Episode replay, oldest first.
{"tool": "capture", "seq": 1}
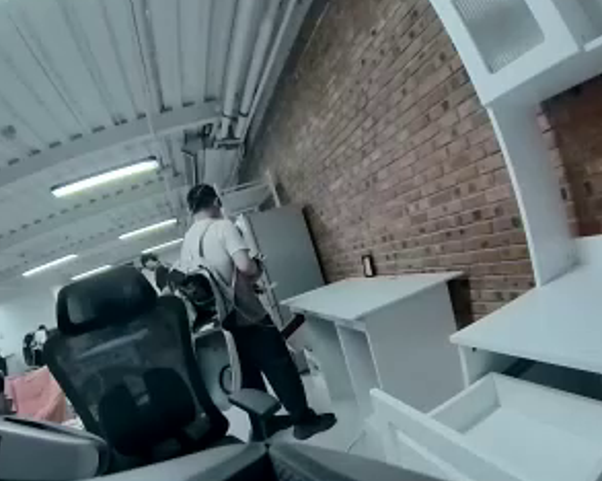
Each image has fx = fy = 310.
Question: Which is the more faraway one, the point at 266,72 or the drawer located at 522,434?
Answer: The more distant is the point at 266,72.

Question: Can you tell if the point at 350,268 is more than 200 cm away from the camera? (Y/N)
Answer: Y

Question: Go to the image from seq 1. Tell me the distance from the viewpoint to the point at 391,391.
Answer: 120 cm from the camera.

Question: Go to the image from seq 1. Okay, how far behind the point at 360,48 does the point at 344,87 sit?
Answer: 24 cm, approximately.

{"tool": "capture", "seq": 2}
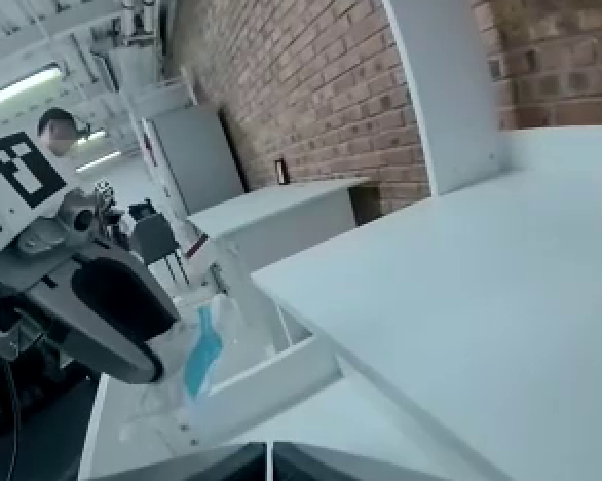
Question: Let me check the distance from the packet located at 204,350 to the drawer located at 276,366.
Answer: Around 25 cm.

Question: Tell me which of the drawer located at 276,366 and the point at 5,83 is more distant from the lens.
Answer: The more distant is the point at 5,83.

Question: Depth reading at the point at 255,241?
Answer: Maybe 101 cm.

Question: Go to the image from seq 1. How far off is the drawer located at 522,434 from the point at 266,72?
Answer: That's roughly 264 cm.

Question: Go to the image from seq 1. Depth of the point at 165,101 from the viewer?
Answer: That's 286 cm.

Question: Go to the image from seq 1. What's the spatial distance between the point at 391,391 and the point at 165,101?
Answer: That's roughly 314 cm.

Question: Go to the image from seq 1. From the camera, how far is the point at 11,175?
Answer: The depth is 240 cm.

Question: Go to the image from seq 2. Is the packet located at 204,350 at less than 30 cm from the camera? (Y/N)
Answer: Y

